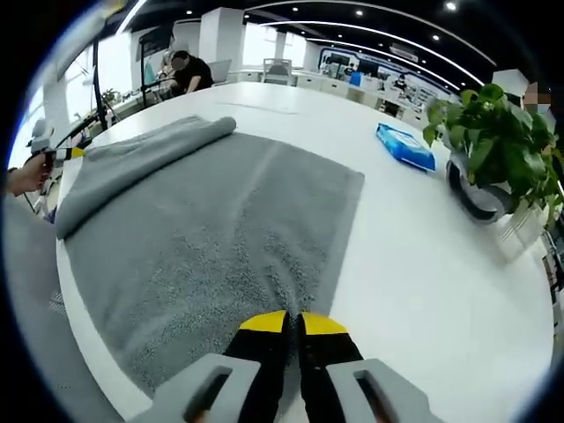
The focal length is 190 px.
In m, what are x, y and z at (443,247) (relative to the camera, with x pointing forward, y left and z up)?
(0.179, -0.198, -0.027)

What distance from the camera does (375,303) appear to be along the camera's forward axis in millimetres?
130

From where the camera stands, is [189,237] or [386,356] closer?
[386,356]

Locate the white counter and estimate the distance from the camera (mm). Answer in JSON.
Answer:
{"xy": [423, 264], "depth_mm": 159}

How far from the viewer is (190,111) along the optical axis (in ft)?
1.411

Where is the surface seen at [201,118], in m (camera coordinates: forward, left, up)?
(0.371, 0.221, 0.270)

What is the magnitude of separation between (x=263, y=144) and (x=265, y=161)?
0.057 m

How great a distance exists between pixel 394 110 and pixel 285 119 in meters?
5.427

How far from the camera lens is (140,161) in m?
0.189

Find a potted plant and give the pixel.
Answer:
(493, 150)

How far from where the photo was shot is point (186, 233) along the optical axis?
0.147 meters

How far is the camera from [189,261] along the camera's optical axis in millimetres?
131

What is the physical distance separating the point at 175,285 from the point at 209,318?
0.122 ft

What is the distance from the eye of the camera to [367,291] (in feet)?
0.448

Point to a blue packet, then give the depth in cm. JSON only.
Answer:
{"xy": [405, 145], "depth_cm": 30.9}

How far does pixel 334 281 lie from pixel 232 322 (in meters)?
0.083

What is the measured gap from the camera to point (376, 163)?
293 millimetres

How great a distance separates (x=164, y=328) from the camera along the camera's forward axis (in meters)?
0.095

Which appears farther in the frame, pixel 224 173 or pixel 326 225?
pixel 224 173
